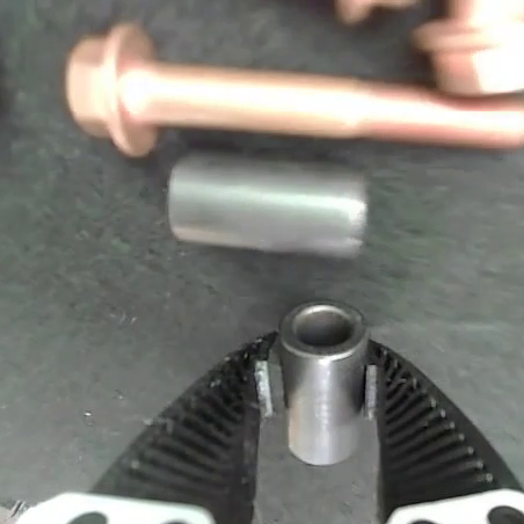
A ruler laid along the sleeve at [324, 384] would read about 4.0 cm.
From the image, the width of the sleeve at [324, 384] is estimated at 2.1 cm.
